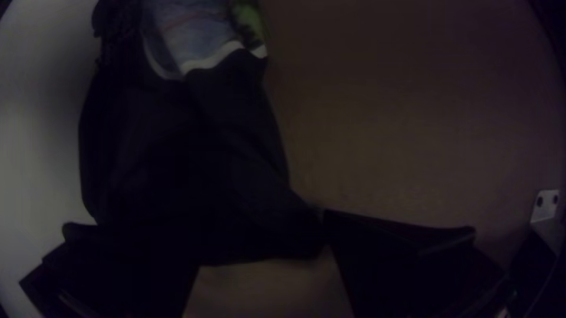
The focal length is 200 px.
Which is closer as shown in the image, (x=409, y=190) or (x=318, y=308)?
(x=409, y=190)

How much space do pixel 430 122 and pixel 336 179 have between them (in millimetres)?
67

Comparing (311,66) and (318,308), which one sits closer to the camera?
(311,66)

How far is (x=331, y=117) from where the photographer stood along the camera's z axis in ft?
0.36

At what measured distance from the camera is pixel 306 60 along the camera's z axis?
0.364 feet

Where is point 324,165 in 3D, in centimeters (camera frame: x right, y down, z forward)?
(3.3, 0.1, 11.7)

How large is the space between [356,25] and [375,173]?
0.09 metres

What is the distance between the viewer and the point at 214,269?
17.7cm

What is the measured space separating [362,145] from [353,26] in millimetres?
73

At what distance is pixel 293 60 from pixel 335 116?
0.04m

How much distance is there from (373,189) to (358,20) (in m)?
0.10

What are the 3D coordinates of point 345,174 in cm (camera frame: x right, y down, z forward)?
(4.4, 0.6, 11.2)

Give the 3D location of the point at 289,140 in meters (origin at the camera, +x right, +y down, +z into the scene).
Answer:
(0.013, -0.014, 0.125)

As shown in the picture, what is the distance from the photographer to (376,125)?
0.328 ft

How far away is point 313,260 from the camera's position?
0.13m

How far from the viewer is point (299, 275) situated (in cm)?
13.7

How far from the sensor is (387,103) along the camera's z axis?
0.10 metres

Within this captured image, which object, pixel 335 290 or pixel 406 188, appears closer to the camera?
pixel 406 188

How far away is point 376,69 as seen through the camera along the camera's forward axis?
0.09 meters

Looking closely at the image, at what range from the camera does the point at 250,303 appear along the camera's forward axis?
0.17 meters

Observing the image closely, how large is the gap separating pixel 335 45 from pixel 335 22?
17mm
